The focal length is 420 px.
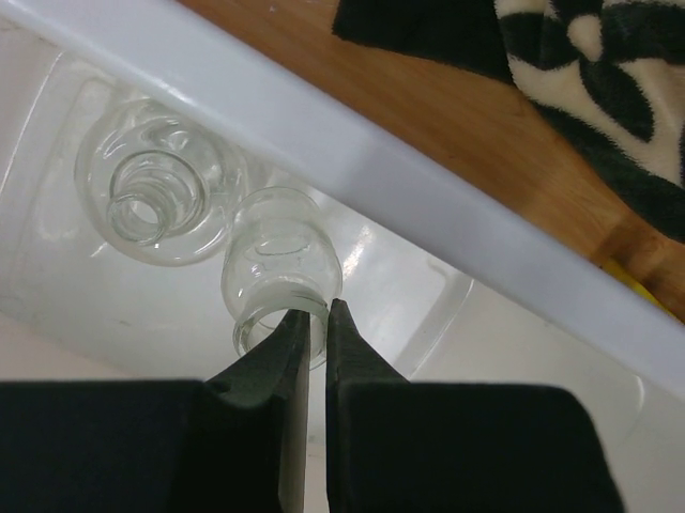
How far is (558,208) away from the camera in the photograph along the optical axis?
0.860 ft

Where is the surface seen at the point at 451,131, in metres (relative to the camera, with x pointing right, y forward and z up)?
(0.065, 0.241, 0.071)

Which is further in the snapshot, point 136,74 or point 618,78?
point 618,78

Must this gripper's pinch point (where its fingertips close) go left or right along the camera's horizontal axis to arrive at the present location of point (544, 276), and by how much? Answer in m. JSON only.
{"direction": "right", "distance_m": 0.044}

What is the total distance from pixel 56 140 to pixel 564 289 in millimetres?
258

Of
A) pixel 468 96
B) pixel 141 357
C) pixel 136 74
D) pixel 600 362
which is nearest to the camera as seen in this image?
pixel 136 74

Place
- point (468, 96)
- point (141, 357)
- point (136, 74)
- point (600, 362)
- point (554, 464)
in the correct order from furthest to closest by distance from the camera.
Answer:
point (141, 357)
point (468, 96)
point (600, 362)
point (136, 74)
point (554, 464)

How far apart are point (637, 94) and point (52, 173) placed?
0.292 metres

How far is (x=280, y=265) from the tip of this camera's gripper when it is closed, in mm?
22

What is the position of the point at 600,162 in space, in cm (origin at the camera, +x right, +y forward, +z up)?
(13.7, 21.6, 4.8)

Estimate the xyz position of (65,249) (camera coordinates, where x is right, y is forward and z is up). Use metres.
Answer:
(-0.165, 0.248, 0.003)

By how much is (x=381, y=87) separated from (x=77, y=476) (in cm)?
23.1

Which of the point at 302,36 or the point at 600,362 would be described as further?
the point at 302,36

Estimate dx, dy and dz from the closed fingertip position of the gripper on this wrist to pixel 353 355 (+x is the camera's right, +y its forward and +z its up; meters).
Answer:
(0.010, -0.056, -0.003)

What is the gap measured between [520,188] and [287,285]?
7.06 inches

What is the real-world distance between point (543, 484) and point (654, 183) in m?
0.227

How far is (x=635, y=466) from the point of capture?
147 mm

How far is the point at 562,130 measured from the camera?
21.4cm

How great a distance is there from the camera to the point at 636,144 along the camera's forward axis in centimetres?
18.8

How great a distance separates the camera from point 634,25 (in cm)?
14.8

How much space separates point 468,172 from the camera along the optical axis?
0.250m

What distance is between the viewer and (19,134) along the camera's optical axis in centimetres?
22.5

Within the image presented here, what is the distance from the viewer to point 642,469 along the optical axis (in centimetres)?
14.4

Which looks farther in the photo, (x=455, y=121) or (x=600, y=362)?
(x=455, y=121)

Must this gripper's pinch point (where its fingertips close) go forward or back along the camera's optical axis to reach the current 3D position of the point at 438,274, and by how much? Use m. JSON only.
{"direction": "forward", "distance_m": 0.121}

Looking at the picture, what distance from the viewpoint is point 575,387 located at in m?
0.180

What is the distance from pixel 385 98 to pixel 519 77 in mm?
69
